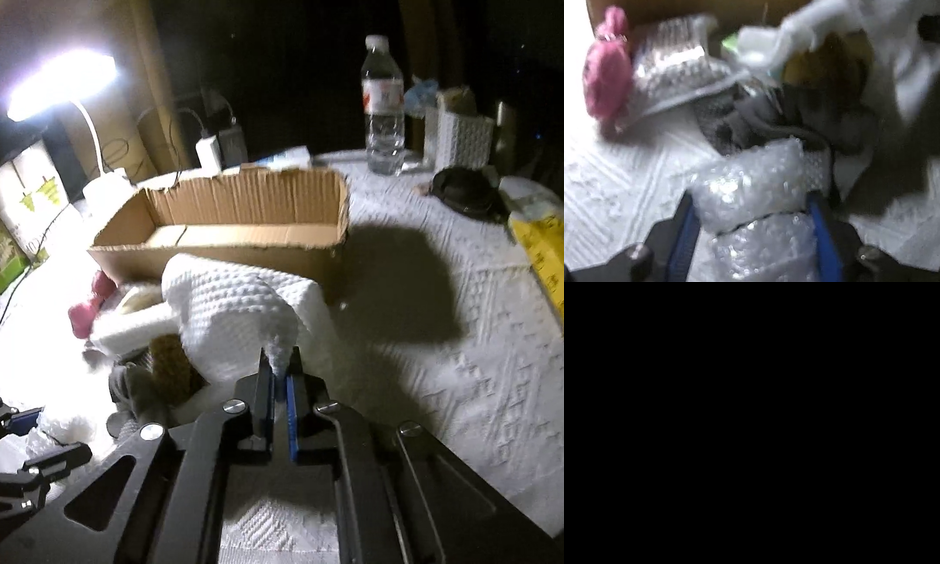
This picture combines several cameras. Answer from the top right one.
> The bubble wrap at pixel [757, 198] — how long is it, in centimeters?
close to 4.6 cm
